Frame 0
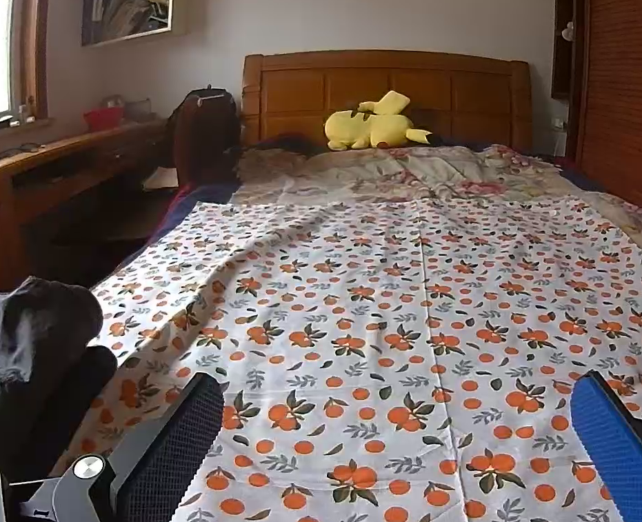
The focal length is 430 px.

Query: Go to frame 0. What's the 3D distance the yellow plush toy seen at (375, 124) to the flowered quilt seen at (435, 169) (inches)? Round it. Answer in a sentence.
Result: Measured point to point, the yellow plush toy seen at (375, 124) and the flowered quilt seen at (435, 169) are 16 inches apart.
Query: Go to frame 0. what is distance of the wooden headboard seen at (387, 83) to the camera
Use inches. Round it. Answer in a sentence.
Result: The range from the camera to the wooden headboard seen at (387, 83) is 77 inches.
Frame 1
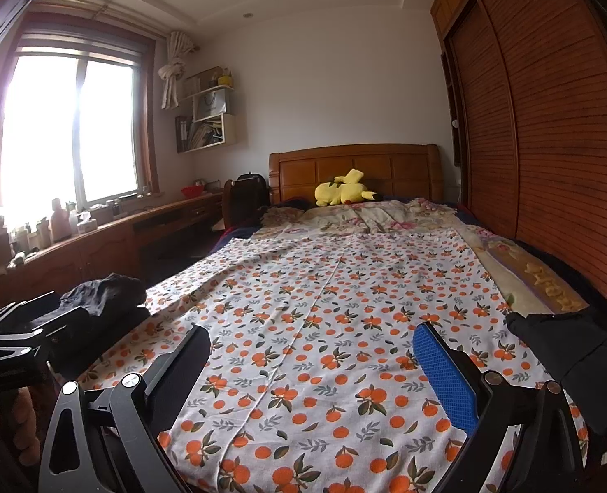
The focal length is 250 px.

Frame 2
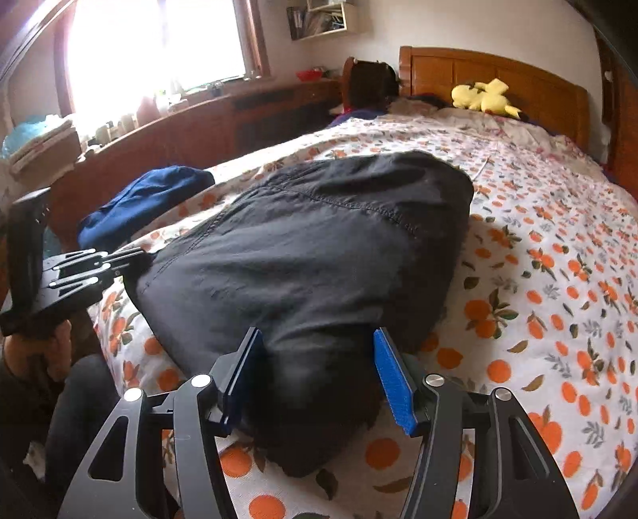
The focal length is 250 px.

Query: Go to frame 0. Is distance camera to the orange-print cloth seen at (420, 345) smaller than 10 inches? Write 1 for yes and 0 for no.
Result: 0
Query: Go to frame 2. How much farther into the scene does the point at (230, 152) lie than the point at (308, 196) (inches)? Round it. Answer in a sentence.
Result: The additional distance from the camera to the point at (230, 152), beyond the point at (308, 196), is 37 inches.
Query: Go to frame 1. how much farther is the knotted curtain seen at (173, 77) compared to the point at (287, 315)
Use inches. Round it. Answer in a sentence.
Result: The additional distance from the camera to the knotted curtain seen at (173, 77), beyond the point at (287, 315), is 42 inches.
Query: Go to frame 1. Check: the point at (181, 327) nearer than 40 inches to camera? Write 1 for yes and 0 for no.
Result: 1
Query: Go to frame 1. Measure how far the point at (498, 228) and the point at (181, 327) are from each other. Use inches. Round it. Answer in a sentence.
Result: From the point at (498, 228) to the point at (181, 327) it is 59 inches.
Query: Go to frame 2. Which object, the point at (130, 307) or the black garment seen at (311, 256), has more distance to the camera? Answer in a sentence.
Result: Between the point at (130, 307) and the black garment seen at (311, 256), the one lying at greater depth is the point at (130, 307).
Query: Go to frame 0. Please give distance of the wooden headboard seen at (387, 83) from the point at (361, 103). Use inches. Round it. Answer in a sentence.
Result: The segment joining the wooden headboard seen at (387, 83) and the point at (361, 103) has a length of 7 inches.
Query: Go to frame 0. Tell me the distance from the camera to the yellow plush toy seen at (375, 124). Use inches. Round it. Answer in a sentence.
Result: Relative to the camera, the yellow plush toy seen at (375, 124) sits at a depth of 73 inches.
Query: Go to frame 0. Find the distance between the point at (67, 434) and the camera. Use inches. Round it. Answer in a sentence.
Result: The z-distance from the camera to the point at (67, 434) is 15 inches.
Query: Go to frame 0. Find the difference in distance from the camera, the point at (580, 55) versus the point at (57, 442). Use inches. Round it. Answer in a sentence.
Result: The distance from the camera to the point at (580, 55) exceeds that to the point at (57, 442) by 43 inches.
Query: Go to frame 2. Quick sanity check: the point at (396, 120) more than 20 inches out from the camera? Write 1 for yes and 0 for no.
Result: 1
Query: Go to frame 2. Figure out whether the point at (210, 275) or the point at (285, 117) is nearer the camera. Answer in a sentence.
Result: In the comparison between the point at (285, 117) and the point at (210, 275), the closer to the camera is the point at (210, 275).
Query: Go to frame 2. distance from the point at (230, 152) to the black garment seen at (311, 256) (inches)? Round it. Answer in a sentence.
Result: In the real scene, the point at (230, 152) and the black garment seen at (311, 256) are separated by 50 inches, point to point.
